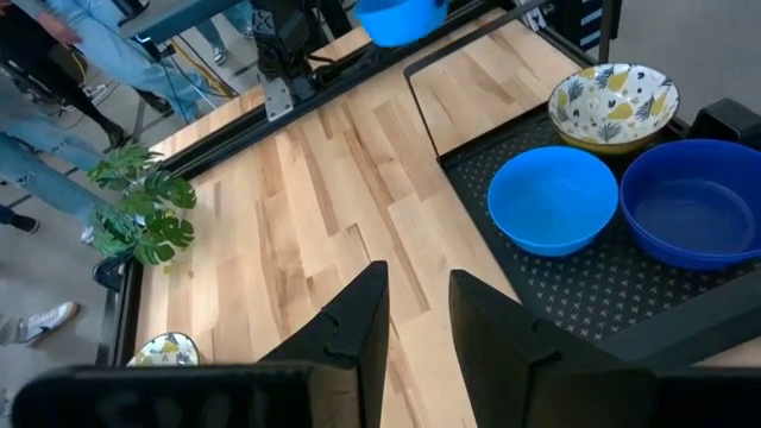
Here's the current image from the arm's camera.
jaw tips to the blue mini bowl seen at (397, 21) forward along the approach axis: 37.5 centimetres
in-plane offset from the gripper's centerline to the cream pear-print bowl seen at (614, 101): 25.2 centimetres to the right and 3.1 centimetres up
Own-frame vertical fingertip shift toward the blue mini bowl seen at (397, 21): Up
